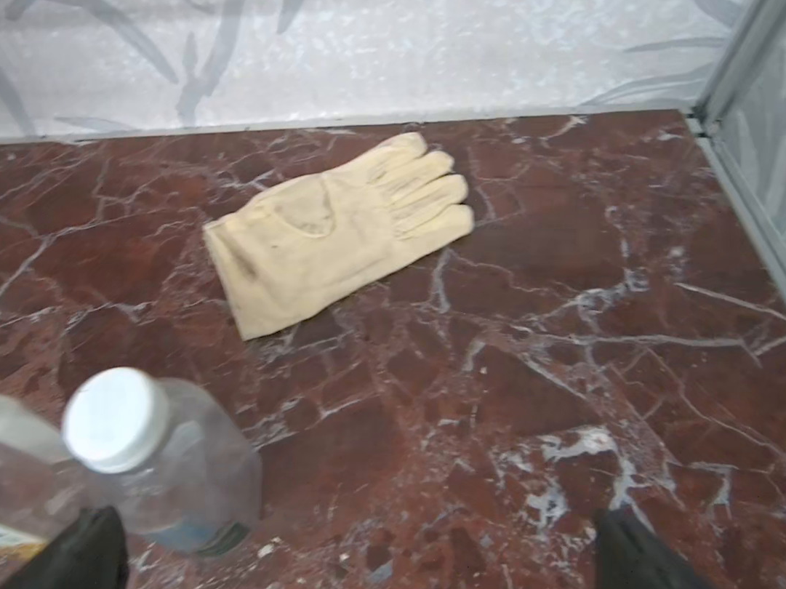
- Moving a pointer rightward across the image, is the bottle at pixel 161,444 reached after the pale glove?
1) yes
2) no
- 2
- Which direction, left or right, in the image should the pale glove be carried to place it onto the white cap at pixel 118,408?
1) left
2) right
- 1
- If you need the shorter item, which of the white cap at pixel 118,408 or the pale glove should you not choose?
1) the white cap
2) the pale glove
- 2
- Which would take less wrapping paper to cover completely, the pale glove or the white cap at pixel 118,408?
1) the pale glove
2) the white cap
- 2
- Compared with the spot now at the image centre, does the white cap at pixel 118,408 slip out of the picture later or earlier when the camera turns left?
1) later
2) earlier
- 1
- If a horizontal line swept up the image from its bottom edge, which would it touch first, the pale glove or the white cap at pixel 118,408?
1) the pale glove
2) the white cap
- 2
